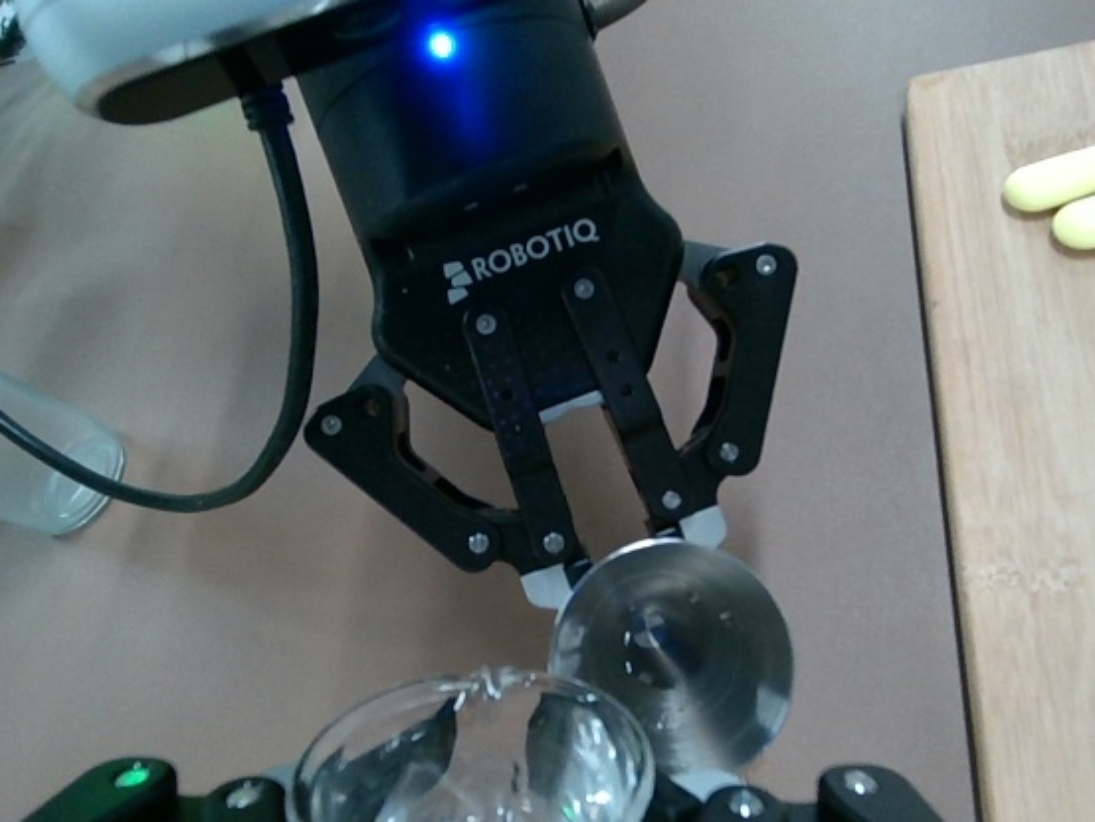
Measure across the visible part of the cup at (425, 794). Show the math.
Physical size ≈ 5.0 cm
Edges: (290, 794), (650, 794)
Size in the image = 650 − 290 = 360 px
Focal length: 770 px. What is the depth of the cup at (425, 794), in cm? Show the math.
Depth = focal length × physical size ÷ size in the image = 770 × 5.0 ÷ 360 = 10.7 cm
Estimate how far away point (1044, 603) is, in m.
0.246
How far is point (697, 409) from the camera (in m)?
0.340
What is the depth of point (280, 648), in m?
0.362
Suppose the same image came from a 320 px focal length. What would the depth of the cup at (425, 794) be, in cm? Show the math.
Depth = focal length × physical size ÷ size in the image = 320 × 5.0 ÷ 360 = 4.4 cm
